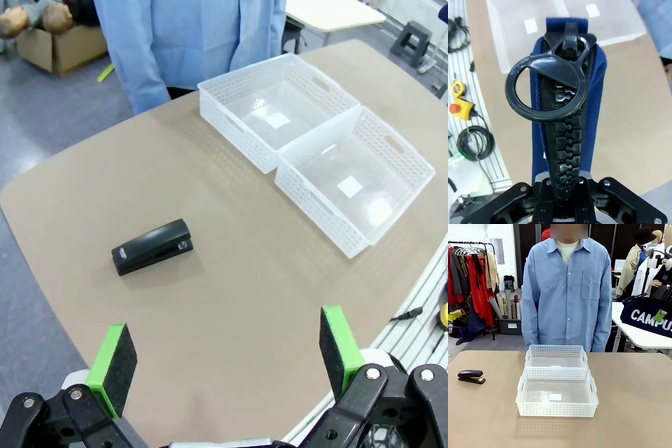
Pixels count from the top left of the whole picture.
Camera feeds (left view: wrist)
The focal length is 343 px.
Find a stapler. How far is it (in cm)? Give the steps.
Pixel: (153, 247)
Endpoints: (114, 261), (189, 232)
Apparent size = sqrt((189 - 114)**2 + (261 - 232)**2) = 80 px
Real size ~ 11.4 cm
Depth = focal length * real size / apparent size = 343 * 11.4 / 80 = 48.9 cm
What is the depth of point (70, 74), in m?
2.161
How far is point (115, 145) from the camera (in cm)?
62.0
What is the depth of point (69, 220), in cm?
53.2
